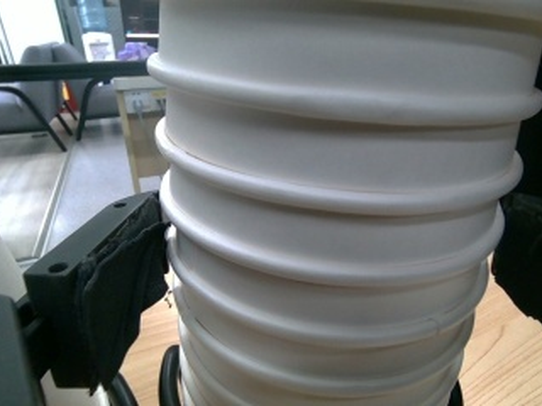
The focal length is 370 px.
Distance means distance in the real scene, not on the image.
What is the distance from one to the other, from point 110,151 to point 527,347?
3088 millimetres

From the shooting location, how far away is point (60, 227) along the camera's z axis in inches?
72.99

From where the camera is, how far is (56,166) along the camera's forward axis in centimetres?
265.4

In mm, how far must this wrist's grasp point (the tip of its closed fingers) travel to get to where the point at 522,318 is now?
306

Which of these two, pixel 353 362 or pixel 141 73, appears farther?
pixel 141 73

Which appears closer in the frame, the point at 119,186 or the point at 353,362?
the point at 353,362

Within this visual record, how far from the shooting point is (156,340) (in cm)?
31.2

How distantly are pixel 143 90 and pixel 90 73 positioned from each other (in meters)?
0.42

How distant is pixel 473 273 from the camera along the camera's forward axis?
0.07 meters

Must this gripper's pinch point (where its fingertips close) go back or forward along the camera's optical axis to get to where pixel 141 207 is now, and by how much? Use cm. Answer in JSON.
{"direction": "back", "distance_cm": 2.5}

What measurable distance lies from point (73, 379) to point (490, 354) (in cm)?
31.3

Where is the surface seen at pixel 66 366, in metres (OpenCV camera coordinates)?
(-0.037, 0.030, 0.069)

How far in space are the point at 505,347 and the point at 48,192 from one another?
248.4 cm

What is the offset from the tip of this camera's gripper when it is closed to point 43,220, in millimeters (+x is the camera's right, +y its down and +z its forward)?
(-1171, 83, 1818)

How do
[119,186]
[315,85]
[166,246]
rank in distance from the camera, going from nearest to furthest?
1. [315,85]
2. [166,246]
3. [119,186]

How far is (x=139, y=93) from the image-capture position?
4.552ft

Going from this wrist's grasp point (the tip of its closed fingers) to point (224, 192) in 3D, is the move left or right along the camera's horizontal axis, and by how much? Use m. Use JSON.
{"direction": "left", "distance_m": 0.023}

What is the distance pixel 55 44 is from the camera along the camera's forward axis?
306.5 cm

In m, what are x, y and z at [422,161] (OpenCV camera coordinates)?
(0.021, -0.006, 0.049)

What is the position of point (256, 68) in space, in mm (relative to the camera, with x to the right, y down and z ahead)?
(-2, -17, 47)

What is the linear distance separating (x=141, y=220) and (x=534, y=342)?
0.34m

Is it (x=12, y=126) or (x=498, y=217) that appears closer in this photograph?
(x=498, y=217)

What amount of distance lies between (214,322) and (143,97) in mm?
1467

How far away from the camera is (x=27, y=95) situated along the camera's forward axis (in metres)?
2.77

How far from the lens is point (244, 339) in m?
0.07

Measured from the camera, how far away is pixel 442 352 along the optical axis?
0.07 meters

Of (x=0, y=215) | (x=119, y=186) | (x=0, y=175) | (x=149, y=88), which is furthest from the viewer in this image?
(x=0, y=175)
